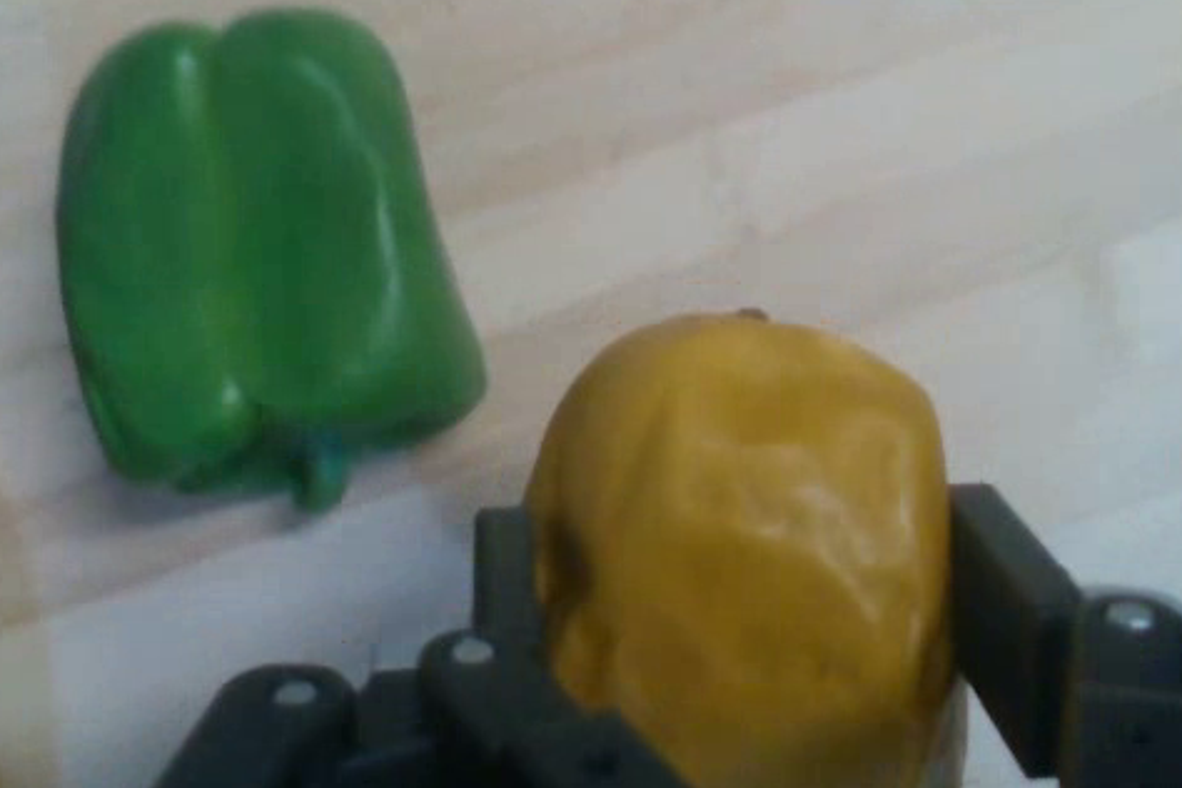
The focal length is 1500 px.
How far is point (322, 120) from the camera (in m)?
0.24
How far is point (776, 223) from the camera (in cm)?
28.9
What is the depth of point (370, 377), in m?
0.24
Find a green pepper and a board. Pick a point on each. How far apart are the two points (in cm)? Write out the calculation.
Green pepper: at (258, 250), depth ≈ 24.4 cm
Board: at (861, 26), depth ≈ 29.2 cm
Offset in the image plane ≈ 11.9 cm
Depth offset = 29.2 - 24.4 = 4.8 cm
Straight-line distance = √(offset in the image plane² + depth offset²) = √(11.9² + 4.8²) = 12.8 cm
